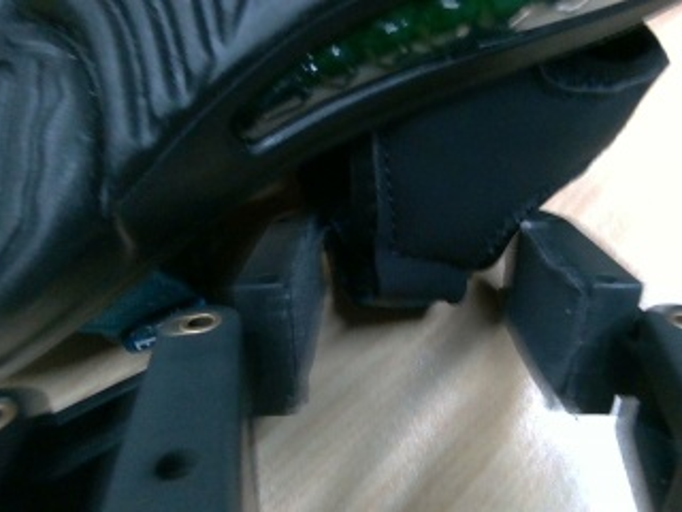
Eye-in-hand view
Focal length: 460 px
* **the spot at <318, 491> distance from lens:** 107 millimeters
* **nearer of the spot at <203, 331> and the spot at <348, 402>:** the spot at <203, 331>
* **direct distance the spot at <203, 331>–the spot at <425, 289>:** 55 millimeters
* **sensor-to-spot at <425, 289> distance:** 109 millimeters
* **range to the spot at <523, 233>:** 90 millimeters
